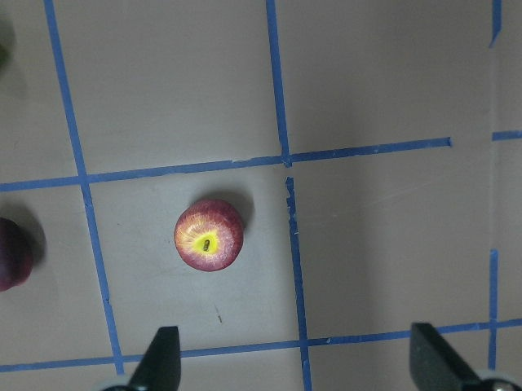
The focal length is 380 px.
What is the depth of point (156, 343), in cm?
13.1
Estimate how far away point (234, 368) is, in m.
0.493
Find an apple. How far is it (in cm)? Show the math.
Position in the image: (209, 228)
Endpoints: (208, 199), (208, 270)
Span in the image = 270 - 199 = 71 px
True span: about 7.6 cm
Depth = focal length * true span / span in the image = 380 * 7.6 / 71 = 40.7 cm
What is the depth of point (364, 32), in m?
0.412
